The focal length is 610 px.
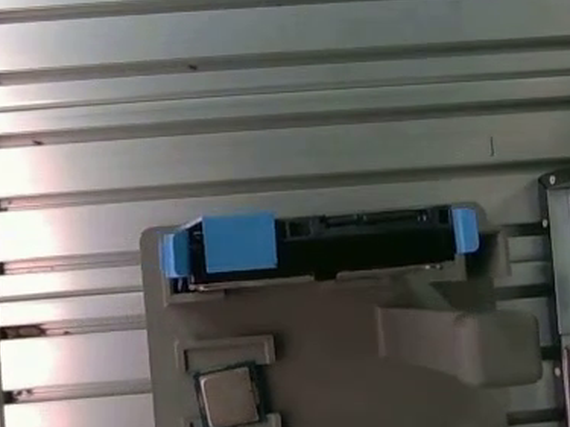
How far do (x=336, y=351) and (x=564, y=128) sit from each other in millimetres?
210

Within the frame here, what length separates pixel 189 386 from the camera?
0.353 metres

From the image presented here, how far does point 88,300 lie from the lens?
1.183 feet

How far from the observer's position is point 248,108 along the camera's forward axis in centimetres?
39.2

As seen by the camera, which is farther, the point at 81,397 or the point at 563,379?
the point at 563,379

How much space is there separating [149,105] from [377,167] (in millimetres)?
151

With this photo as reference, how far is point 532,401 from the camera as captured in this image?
1.300 feet

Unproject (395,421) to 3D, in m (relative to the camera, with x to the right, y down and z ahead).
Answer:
(0.068, 0.129, 0.374)

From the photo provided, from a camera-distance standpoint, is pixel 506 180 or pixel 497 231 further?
pixel 506 180

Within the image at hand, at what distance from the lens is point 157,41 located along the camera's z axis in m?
0.389

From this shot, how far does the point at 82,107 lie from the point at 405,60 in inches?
8.25

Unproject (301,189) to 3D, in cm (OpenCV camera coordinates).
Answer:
(1.0, -1.5, 39.2)

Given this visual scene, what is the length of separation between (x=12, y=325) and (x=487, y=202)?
0.312 m

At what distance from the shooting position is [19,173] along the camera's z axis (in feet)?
1.195

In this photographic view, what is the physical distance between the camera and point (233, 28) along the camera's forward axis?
0.398m

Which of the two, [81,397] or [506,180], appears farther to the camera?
[506,180]

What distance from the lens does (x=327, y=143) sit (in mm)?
397
